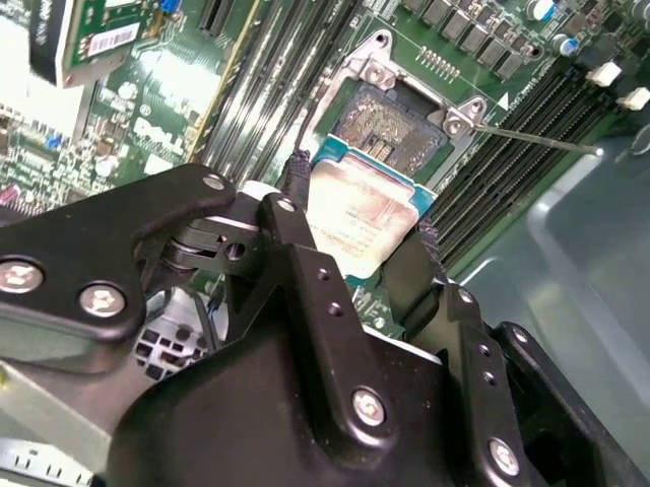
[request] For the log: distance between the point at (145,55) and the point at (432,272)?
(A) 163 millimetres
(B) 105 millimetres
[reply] (A)
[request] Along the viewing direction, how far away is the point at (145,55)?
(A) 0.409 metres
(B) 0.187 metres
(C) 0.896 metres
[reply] (B)
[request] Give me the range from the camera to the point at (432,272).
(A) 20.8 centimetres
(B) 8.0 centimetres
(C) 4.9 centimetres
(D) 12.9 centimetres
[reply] (D)
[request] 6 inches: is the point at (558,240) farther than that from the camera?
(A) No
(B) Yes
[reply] (B)
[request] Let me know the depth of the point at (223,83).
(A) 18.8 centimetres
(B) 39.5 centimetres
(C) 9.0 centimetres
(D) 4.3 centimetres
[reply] (A)
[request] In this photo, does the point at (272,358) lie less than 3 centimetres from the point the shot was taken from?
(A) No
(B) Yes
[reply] (A)
